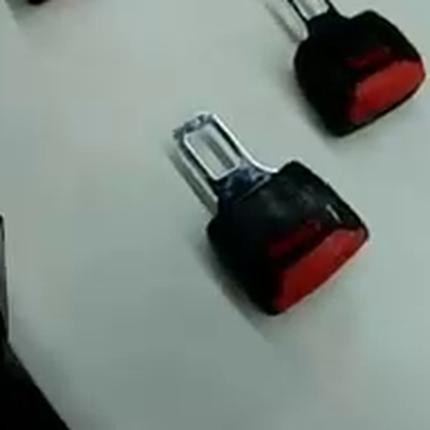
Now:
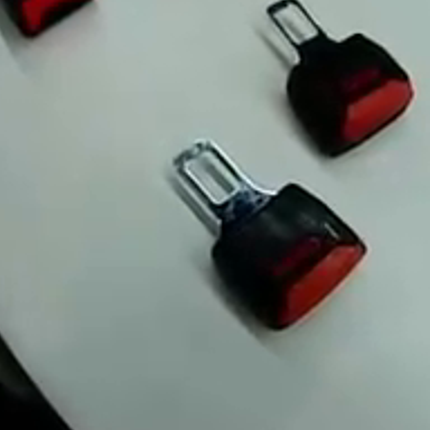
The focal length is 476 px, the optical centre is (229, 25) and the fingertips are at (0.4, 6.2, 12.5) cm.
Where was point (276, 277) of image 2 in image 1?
[272, 259]
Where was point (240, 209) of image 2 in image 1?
[239, 186]
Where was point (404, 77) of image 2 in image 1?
[416, 57]
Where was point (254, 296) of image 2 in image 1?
[249, 279]
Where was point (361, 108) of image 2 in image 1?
[370, 87]
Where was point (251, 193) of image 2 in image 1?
[252, 170]
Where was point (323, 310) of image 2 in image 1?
[320, 296]
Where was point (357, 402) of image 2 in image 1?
[348, 393]
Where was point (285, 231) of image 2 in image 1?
[285, 211]
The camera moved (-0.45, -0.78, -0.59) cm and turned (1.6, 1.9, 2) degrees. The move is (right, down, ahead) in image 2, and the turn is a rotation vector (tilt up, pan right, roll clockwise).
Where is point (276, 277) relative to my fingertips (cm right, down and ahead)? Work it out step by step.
Same point in image 1: (272, 259)
Lens distortion: large, but it has little effect on this depth
Without the rotation = (272, 259) rotated by (-1.6, -1.9, -2) degrees = (265, 274)
Disparity in x = 265 - 276 = -11 px
Pixels from centre = 265 - 229 = 36 px
Depth = (focal length × move right - pixels from centre × move ahead) / disparity = (476 × (-0.45) - 36 × (-0.59)) / (-11) = (-214.2 - (-21.24)) / (-11) = -192.96 / (-11) = 17.5 cm
Right of the camera ≈ 1.9 cm
Down from the camera ≈ 10.3 cm
From the fingertips = (right, down, depth) - fingertips = (1.9, 10.3, 17.5) - (0.4, 6.2, 12.5) = (1.5, 4.1, 5.0) cm
If I closed now, would that point be between the fingertips? no
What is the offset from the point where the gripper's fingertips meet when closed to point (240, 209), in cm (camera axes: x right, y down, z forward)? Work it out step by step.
Same point in image 1: (239, 186)
Lens distortion: large, but it has little effect on this depth
Without the rotation = (239, 186) rotated by (-1.6, -1.9, -2) degrees = (229, 201)
Disparity in x = 229 - 240 = -11 px
Pixels from centre = 229 - 229 = 0 px
Depth = (focal length × move right - pixels from centre × move ahead) / disparity = (476 × (-0.45) - 0 × (-0.59)) / (-11) = (-214.2 - 0) / (-11) = -214.2 / (-11) = 19.5 cm
Right of the camera ≈ 0.5 cm
Down from the camera ≈ 7.9 cm
From the fingertips = (right, down, depth) - fingertips = (0.5, 7.9, 19.5) - (0.4, 6.2, 12.5) = (0.1, 1.7, 7.0) cm
If I closed now, would that point be between the fingertips? no
